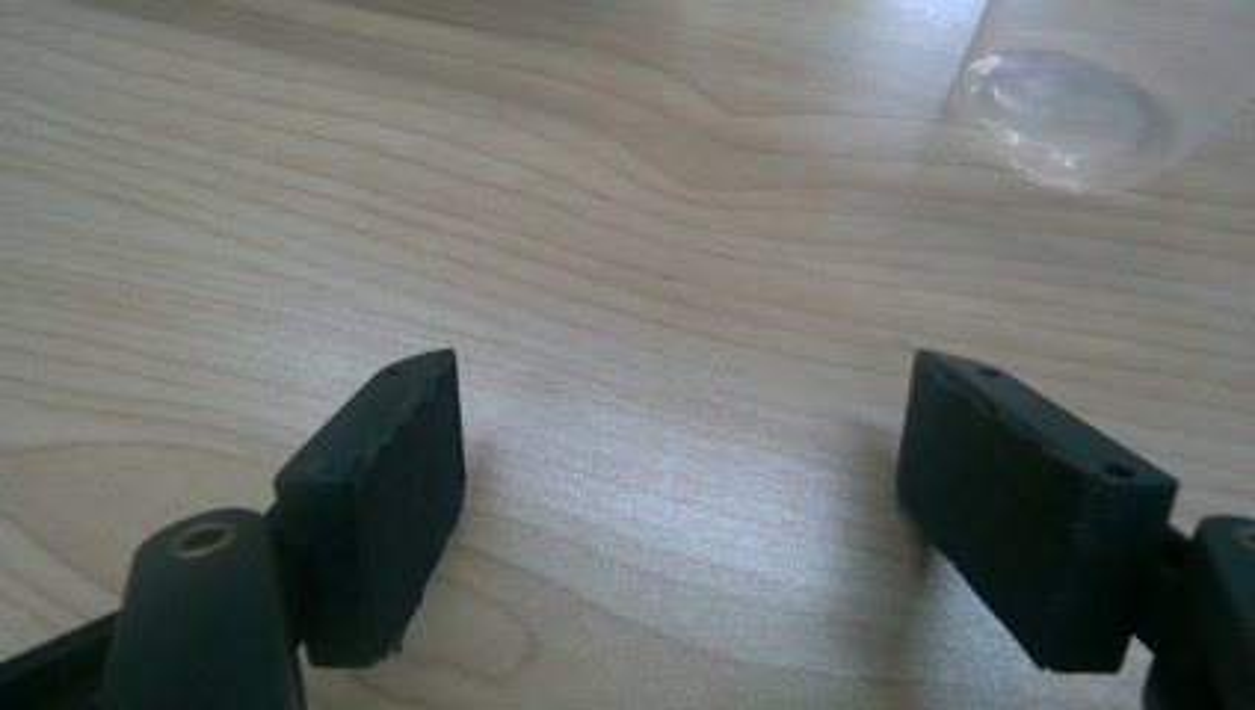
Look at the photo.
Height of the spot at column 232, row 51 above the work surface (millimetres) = 0
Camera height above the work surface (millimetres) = 102
